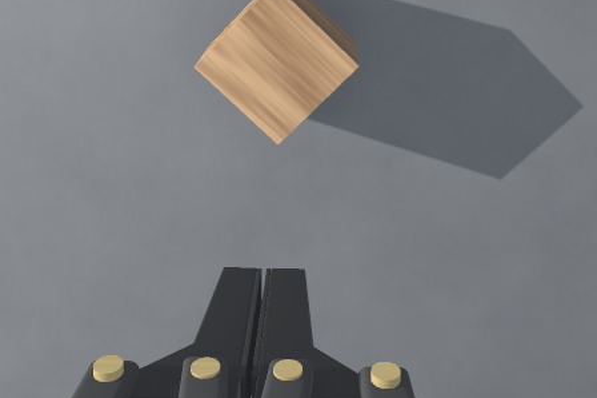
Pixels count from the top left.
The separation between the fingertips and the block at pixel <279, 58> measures 9 in.
